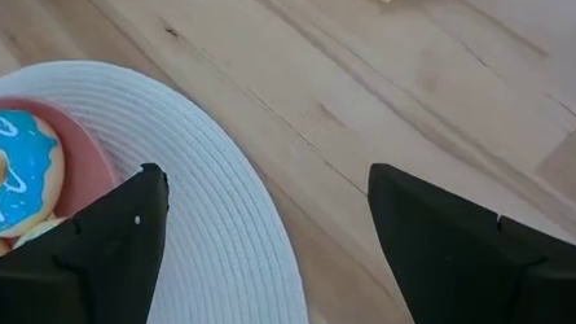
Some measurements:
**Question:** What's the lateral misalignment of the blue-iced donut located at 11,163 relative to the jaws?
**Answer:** left: 14.9cm

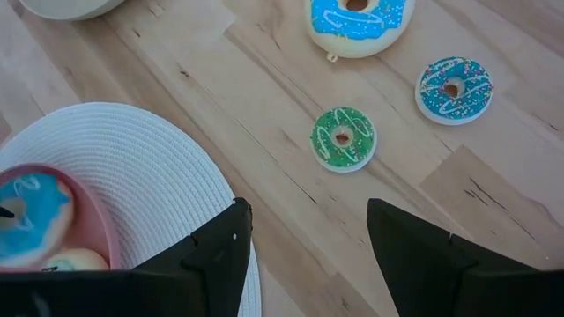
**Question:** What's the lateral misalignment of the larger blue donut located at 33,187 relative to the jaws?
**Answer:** left: 23.2cm

